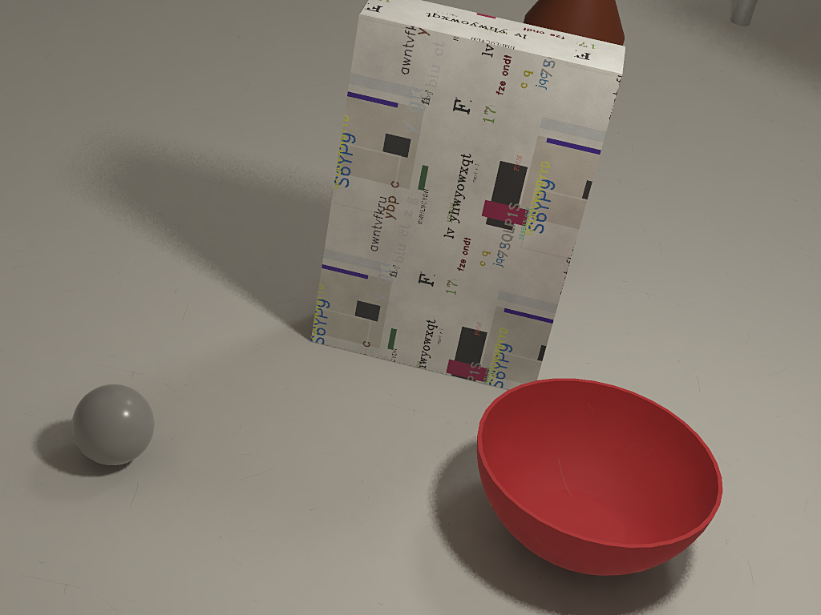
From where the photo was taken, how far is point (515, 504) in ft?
2.750

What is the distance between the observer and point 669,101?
1.589 metres

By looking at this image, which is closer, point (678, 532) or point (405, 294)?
point (678, 532)

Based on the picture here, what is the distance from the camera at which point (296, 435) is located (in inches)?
37.95

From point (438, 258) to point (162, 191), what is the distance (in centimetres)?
34.8

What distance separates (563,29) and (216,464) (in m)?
0.459

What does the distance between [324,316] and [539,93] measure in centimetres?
26.6

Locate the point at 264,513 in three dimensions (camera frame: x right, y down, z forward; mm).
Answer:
(-102, 144, 891)

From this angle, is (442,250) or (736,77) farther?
(736,77)

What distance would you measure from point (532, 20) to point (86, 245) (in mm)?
433

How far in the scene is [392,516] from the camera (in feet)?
2.983

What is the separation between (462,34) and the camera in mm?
897

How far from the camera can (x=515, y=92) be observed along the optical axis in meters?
0.910

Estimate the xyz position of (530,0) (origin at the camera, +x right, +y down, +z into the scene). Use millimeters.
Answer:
(168, -432, 1798)

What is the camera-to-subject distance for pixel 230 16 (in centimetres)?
158.3

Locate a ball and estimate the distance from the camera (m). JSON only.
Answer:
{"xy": [113, 424], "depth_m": 0.871}

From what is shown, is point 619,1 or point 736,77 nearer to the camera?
point 736,77

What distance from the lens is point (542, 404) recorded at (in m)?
0.960
